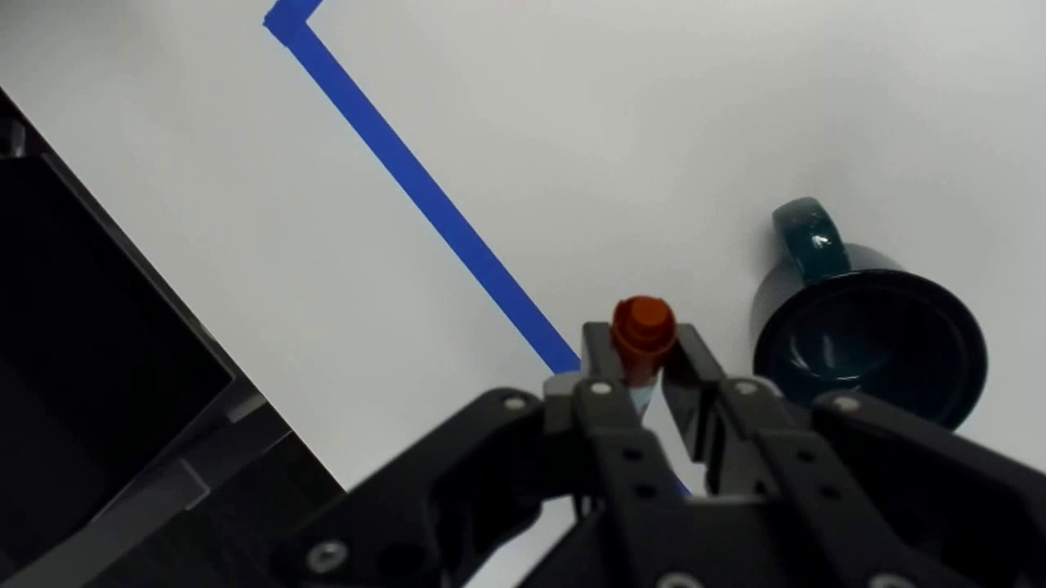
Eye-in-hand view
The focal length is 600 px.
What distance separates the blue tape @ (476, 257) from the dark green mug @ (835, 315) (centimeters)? 23.8 centimeters
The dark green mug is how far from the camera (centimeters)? 35.3 centimeters
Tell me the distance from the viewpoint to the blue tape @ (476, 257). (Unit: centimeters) 43.8 centimeters
